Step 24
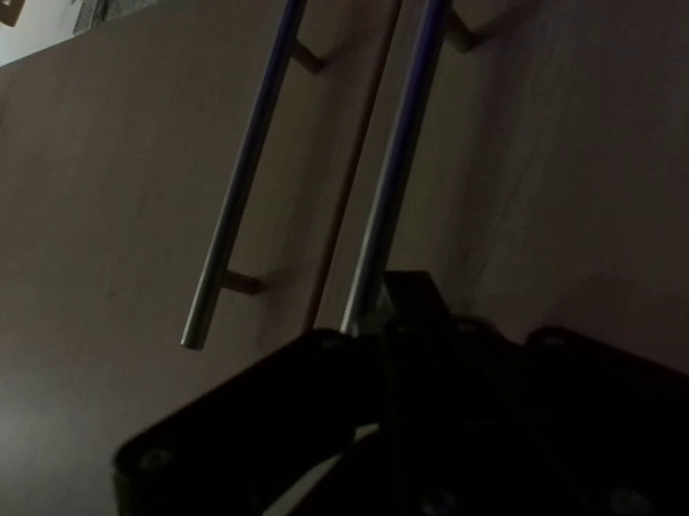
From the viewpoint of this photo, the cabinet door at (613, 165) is 18.4 cm away.
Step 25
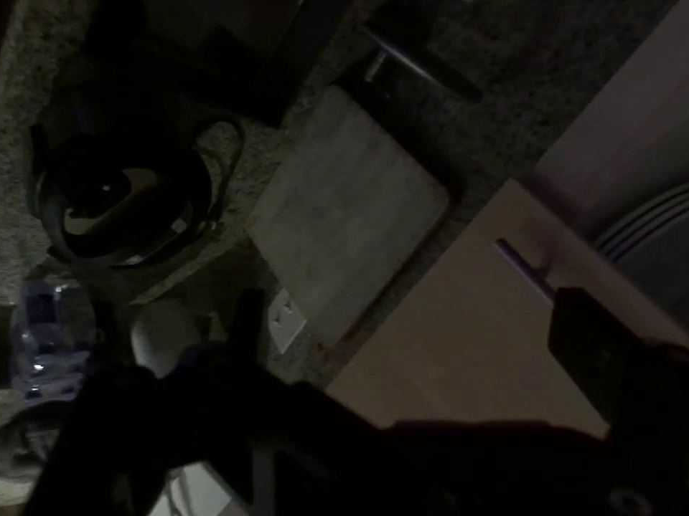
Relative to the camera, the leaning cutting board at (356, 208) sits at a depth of 97.2 cm.
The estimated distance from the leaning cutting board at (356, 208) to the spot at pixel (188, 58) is 45.5 cm.
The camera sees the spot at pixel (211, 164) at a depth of 103.5 cm.
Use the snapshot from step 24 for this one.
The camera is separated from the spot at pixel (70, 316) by 38.7 cm.
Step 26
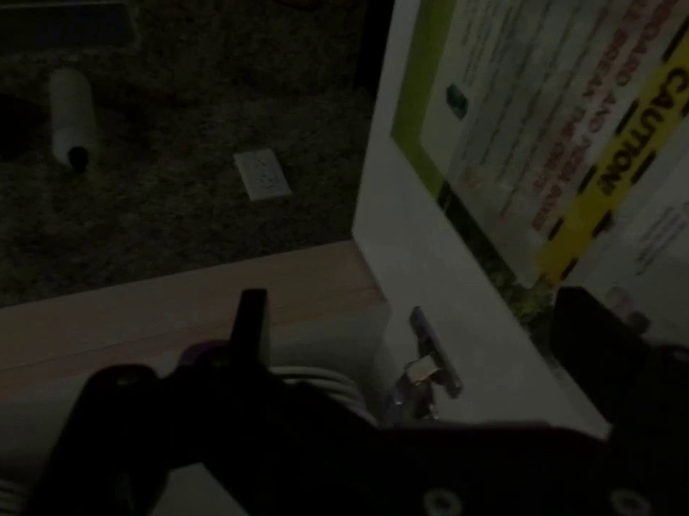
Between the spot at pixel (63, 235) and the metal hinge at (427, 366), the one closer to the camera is the metal hinge at (427, 366).
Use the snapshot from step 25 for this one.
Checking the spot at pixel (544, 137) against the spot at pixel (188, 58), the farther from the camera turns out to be the spot at pixel (188, 58).
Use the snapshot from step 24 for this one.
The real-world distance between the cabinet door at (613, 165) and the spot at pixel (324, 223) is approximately 12.6 cm.
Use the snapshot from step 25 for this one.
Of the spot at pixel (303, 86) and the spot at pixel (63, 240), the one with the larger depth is the spot at pixel (303, 86).
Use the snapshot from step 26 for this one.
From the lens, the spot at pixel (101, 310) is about 36.7 cm away.
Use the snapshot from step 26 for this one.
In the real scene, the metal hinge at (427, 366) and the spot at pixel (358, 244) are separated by 12.2 cm, point to point.
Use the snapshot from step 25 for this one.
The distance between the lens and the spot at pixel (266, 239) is 113.4 cm.
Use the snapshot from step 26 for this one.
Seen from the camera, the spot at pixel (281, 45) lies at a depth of 93.4 cm.
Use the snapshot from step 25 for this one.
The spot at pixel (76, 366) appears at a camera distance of 99.9 cm.
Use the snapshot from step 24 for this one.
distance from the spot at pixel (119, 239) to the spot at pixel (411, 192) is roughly 24.0 cm
